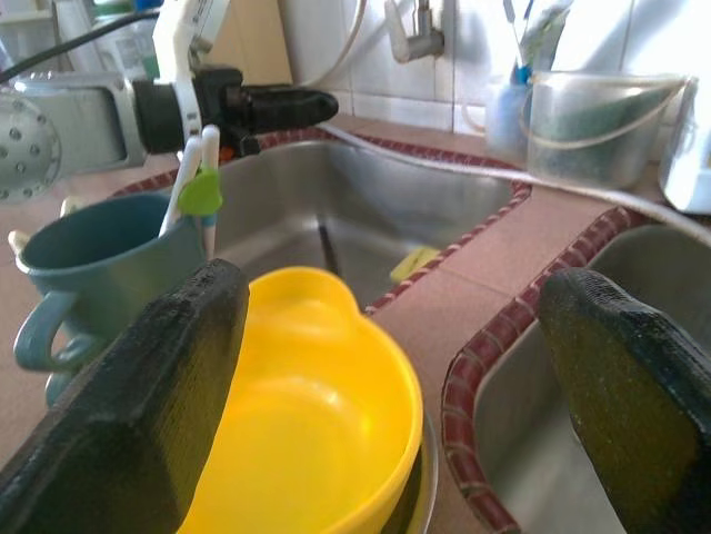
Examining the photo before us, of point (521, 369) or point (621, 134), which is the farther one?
point (621, 134)

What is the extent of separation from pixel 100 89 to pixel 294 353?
19.2cm

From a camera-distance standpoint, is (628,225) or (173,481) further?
(628,225)

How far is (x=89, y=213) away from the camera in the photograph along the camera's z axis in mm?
251

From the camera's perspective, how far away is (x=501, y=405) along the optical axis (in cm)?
28.7

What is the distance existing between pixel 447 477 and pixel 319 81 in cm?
68.5

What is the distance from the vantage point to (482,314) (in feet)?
0.939

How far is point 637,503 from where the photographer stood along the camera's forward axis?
2.74 inches

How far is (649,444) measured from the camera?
66 mm

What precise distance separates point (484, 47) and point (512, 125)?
0.126m

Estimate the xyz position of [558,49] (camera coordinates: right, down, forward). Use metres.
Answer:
(0.212, -0.221, 0.462)

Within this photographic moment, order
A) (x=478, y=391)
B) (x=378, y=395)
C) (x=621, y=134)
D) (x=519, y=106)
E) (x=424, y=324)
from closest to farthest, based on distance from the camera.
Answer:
(x=378, y=395) < (x=478, y=391) < (x=424, y=324) < (x=621, y=134) < (x=519, y=106)

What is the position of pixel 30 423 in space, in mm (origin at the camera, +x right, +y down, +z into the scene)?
(-186, 92, 253)

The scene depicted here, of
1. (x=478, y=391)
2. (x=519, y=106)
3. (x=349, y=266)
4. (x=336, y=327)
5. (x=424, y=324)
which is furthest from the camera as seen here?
(x=349, y=266)

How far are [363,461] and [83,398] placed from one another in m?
0.137

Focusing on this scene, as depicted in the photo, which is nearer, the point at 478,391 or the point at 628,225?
the point at 478,391

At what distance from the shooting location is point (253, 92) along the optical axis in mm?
307

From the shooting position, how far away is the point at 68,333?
20.6cm

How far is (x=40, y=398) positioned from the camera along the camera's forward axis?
269 millimetres

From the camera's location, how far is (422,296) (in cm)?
30.9

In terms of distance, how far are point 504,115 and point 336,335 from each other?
363 millimetres

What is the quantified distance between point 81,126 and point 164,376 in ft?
0.825

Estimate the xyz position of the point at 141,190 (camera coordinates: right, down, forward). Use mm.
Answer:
(-273, -90, 566)
